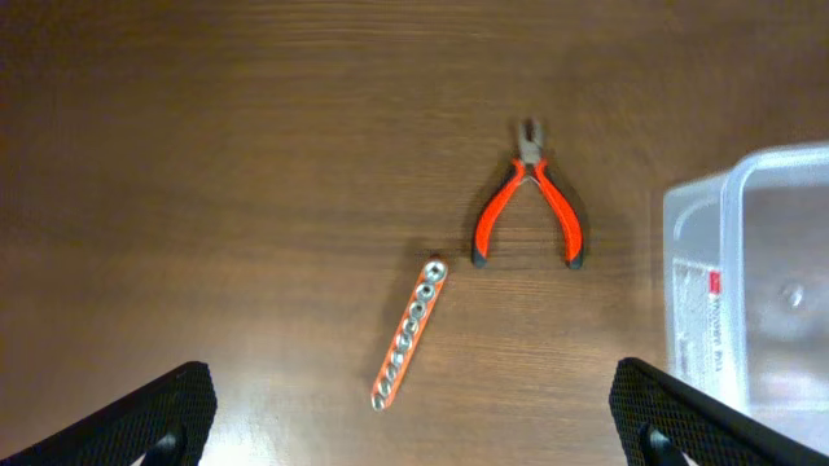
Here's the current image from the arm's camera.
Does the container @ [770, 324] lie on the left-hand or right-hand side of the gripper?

right

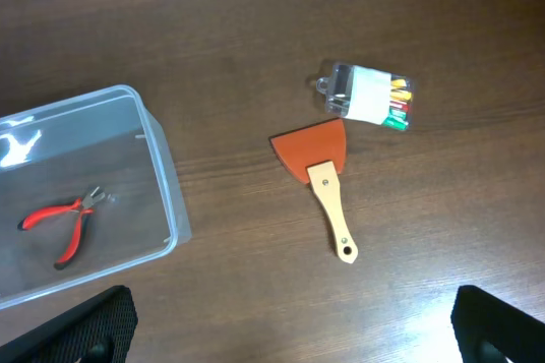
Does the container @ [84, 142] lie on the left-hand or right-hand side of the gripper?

left

